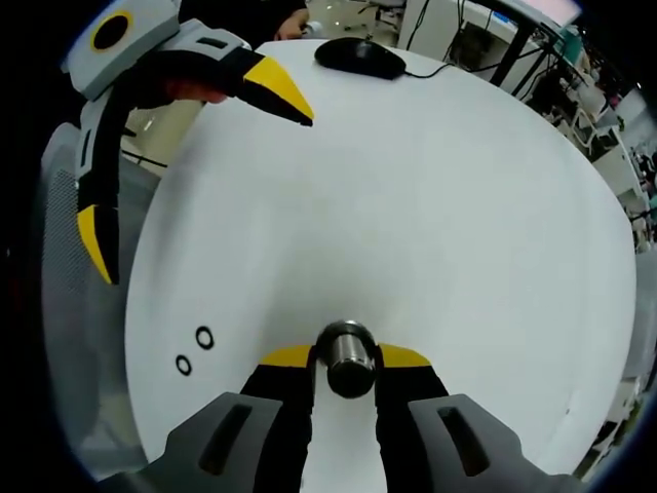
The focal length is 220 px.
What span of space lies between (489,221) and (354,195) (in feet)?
0.390

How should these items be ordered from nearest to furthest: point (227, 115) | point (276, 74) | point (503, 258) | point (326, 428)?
point (276, 74)
point (326, 428)
point (503, 258)
point (227, 115)

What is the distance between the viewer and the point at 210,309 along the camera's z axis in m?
0.142

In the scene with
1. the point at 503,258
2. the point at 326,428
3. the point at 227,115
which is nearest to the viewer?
the point at 326,428

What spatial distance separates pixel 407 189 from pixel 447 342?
0.120 metres

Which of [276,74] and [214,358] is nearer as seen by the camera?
[276,74]

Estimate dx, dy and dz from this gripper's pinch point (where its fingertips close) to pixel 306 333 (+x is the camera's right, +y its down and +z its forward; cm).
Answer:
(-2.4, -0.7, 1.3)

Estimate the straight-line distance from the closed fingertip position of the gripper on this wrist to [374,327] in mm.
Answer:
28

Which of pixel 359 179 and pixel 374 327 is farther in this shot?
pixel 359 179

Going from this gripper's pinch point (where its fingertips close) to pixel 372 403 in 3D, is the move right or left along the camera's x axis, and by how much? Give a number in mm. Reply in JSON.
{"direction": "right", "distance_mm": 22}

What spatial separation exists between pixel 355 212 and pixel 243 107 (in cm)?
17.3

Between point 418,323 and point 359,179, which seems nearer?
point 418,323

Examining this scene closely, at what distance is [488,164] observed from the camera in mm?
164

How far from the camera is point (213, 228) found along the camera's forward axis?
0.508 feet

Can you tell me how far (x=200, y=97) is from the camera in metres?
0.108

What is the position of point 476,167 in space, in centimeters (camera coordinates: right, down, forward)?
(13.3, -7.9, 16.3)

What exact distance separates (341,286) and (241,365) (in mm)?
95

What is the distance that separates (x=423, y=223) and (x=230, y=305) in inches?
6.10

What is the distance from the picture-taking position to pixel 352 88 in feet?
0.603

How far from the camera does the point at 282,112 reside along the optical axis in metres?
0.097

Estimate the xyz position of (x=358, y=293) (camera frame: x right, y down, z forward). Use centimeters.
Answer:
(1.5, 2.8, 14.4)

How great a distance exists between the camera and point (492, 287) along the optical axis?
142mm

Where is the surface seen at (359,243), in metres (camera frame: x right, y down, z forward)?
(0.017, -0.005, 0.150)

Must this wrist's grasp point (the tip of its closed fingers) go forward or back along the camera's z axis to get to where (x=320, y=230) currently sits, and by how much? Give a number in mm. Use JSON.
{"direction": "forward", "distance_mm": 27}

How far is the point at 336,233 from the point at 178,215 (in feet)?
0.476

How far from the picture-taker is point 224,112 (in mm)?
182

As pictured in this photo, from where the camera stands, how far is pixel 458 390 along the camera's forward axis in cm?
12.6
